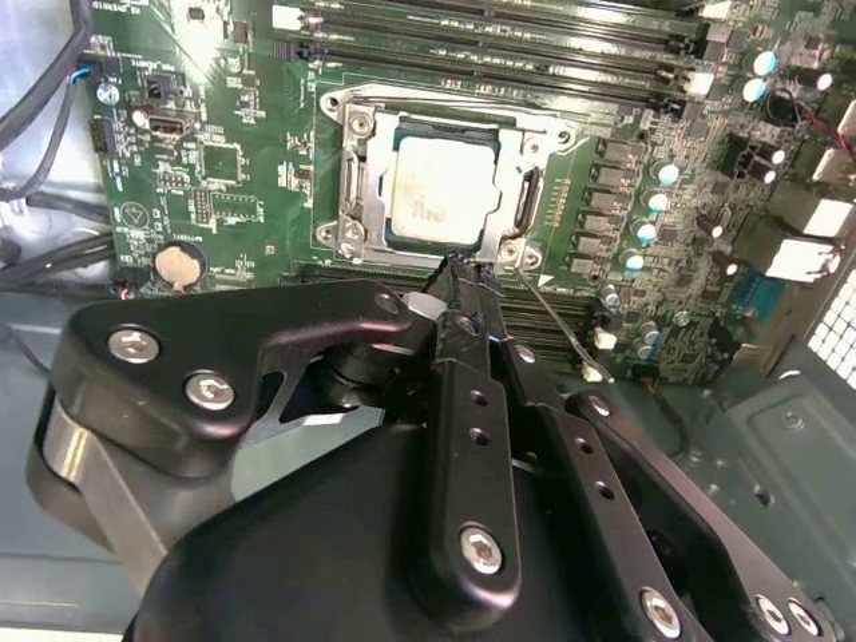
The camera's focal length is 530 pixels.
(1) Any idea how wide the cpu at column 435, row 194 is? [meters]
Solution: 0.045 meters
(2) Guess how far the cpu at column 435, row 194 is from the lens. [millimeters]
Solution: 220 millimeters
